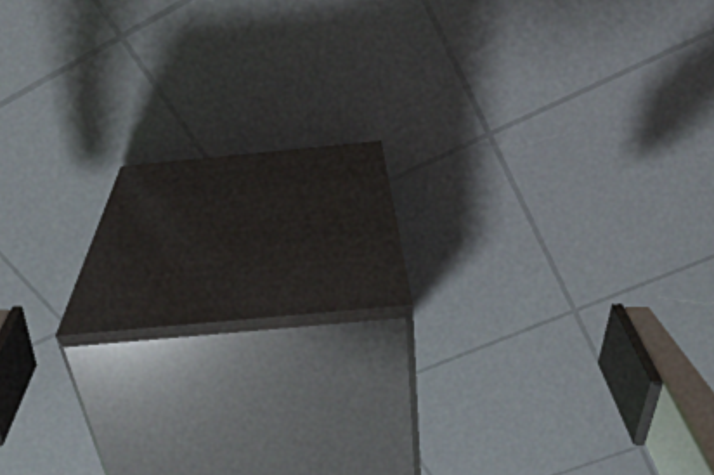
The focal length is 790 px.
What direction, left or right, puts the gripper in line with the surface at (x=189, y=104)? Reply in plain English.
Answer: The surface at (x=189, y=104)? left.
camera view, up or down, to get the fingers pointed at the cube
Reply in plain English.
Answer: Camera frame says up.
Q: Based on the wrist camera image, which vertical direction must the end effector shift to point directly at the surface at (x=59, y=435)? Reply in plain English.
Answer: Go down to aim at the surface at (x=59, y=435).
To aim the TCP right at the surface at (x=189, y=104), is that up or down in the image? Reply in plain English.
Answer: Needs to go up.
